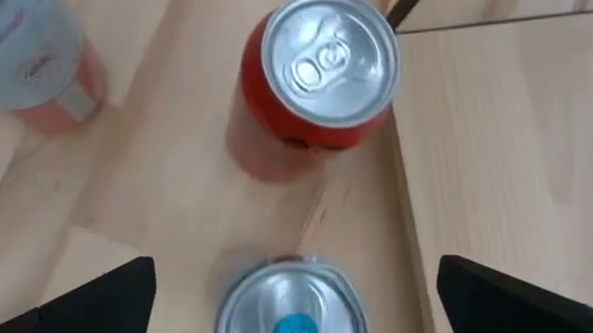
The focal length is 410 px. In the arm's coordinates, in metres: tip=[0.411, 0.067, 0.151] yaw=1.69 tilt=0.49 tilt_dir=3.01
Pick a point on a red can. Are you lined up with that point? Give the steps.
Red can: at (319, 64)
Where the gripper would land: (248, 256)
Error right in the image ≈ 0.014 m
Error up in the image ≈ 0.072 m
Image right, in the arm's axes = (cos(yaw), sin(yaw)) = (cos(1.69), sin(1.69)) = (-0.119, 0.993)
Image up, in the arm's axes = (-sin(yaw), cos(yaw)) = (-0.993, -0.119)
Move = error right × image right + error up × image up = 0.014 × (-0.119, 0.993) + 0.072 × (-0.993, -0.119) = (-0.073, 0.005) m
New position = tip + move = (0.411, 0.067) + (-0.073, 0.005) = (0.338, 0.072) m
Distance to move = √((-0.073)² + 0.005²) = 0.073 m
Lined up (within 0.02 m)? 0.073 ≥ 0.02, so no
